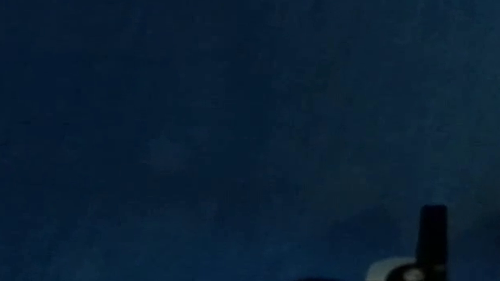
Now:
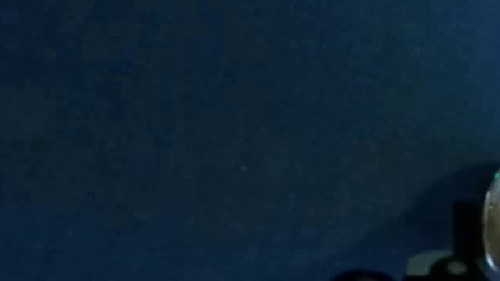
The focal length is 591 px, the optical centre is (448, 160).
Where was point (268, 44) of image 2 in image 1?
[496, 115]
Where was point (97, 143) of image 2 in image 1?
[395, 191]
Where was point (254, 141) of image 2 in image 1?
[486, 184]
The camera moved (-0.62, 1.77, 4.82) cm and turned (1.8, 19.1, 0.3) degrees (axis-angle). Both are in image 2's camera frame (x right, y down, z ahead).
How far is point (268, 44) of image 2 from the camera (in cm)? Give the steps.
Same point in image 1: (496, 115)
Lens distortion: small
Without the rotation = (496, 115) rotated by (-1.8, -19.1, -0.3) degrees = (296, 133)
Shift in y = 133 - 44 = 89 px
Pixels from centre = 133 - 160 = -27 px
Depth = (focal length × move down - pixels from centre × move ahead) / shift = (591 × 1.77 - (-27) × 4.82) / 89 = (1046.07 - (-130.14)) / 89 = 1176.21 / 89 = 13.2 cm
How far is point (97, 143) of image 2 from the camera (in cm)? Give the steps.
Same point in image 1: (395, 191)
Lens distortion: small
Without the rotation = (395, 191) rotated by (-1.8, -19.1, -0.3) degrees = (182, 214)
Shift in x = 182 - 97 = 85 px
Pixels from centre = 182 - 448 = -266 px
Depth = (focal length × move right - pixels from centre × move ahead) / shift = (591 × (-0.62) - (-266) × 4.82) / 85 = (-366.42 - (-1282.12)) / 85 = 915.7 / 85 = 10.8 cm
